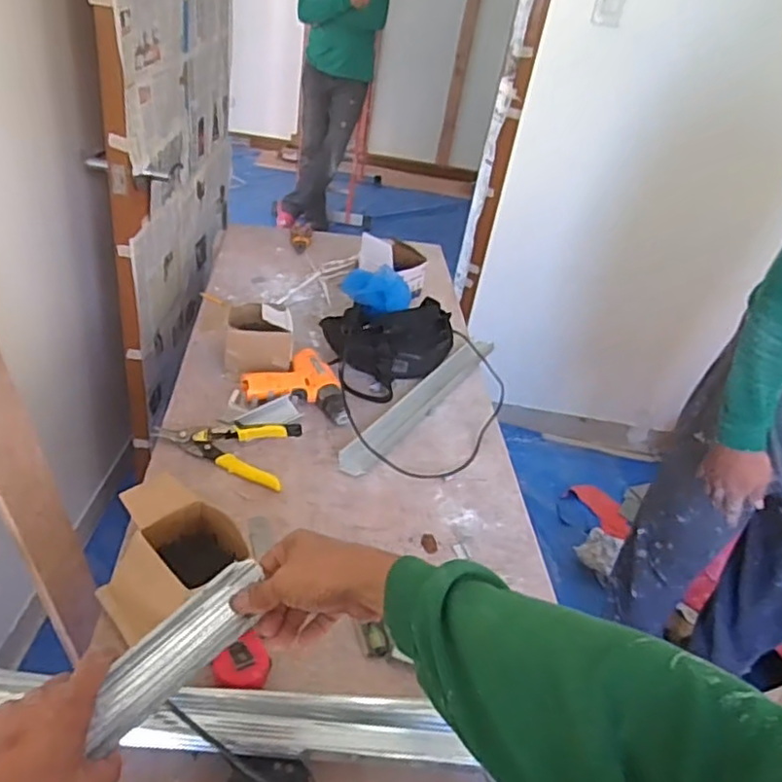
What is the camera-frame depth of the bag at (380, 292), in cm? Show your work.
Opposite edges: (341, 291), (409, 286)
Physical size across the line of sight ≈ 13.7 cm
Apparent size = √((409 − 341)² + (291 − 286)²) = 68 px
Focal length ≈ 660 px
Depth = focal length × physical size / apparent size = 660 × 13.7 / 68 = 133.0 cm
